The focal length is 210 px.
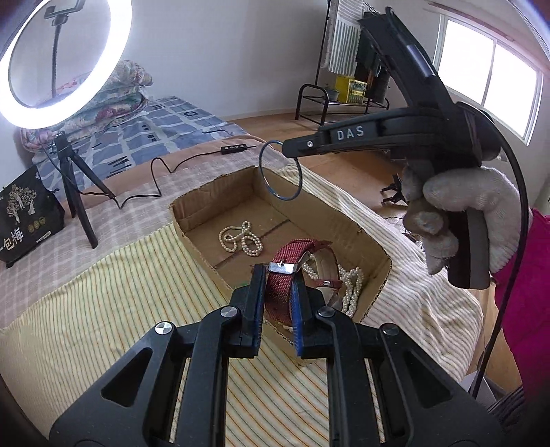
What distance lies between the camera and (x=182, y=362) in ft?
0.200

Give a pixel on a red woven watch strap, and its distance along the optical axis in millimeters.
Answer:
[280, 292], 103 millimeters

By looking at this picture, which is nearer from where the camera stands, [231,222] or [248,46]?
[231,222]

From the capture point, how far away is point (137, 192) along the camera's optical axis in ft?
1.192

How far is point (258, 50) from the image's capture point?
136.4 cm

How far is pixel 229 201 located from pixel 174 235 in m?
0.104

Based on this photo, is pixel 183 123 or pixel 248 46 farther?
pixel 248 46

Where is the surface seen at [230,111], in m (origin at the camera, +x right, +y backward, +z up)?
(-0.388, -1.625, 0.904)

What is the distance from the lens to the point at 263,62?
4.837 feet

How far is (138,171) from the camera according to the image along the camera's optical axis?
1.369 feet

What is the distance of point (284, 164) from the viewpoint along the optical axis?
485 millimetres

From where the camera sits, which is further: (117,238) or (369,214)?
(369,214)

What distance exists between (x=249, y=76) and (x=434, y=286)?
185.8 cm

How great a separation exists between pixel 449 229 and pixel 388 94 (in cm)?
306.8

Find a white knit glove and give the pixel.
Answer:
(499, 197)

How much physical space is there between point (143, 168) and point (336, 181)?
0.924 m

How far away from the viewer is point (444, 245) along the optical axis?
0.106 metres

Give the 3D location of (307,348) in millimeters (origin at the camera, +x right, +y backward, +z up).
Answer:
(12, -65, -47)

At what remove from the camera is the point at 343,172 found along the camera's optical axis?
118.7cm
